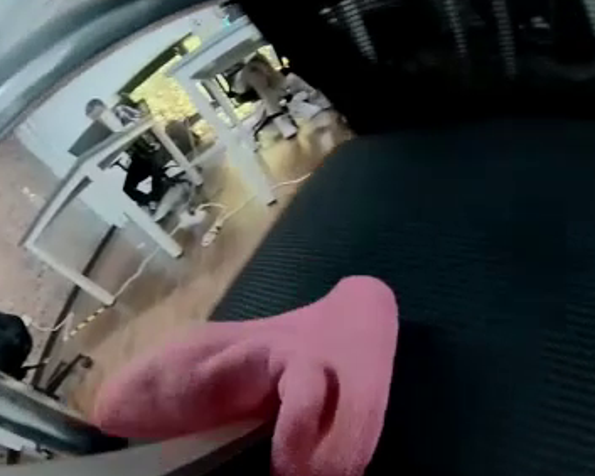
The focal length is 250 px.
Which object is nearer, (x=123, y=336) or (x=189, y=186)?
(x=123, y=336)

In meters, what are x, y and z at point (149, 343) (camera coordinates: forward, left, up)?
(1.002, 0.690, -0.458)

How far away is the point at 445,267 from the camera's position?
0.375 feet

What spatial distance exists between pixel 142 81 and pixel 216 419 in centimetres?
372.0

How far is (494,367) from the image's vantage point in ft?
0.242

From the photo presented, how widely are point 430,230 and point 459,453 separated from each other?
10.9 centimetres

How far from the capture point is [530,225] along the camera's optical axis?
10.5 centimetres

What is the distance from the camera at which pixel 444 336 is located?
0.092m

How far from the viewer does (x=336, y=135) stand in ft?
5.072

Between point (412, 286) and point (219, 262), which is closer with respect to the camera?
point (412, 286)

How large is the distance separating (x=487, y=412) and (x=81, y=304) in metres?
2.813

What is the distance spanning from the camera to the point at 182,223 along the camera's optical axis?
1.697 m

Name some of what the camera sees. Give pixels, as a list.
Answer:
- red-pink fabric cloth (299, 375)

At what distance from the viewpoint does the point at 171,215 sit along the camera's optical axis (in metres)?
2.074

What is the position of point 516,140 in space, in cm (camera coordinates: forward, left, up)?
(14.9, -15.2, 7.6)

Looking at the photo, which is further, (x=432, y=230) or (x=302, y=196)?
(x=302, y=196)

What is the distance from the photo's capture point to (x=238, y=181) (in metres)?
1.803

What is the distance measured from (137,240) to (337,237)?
249.3cm
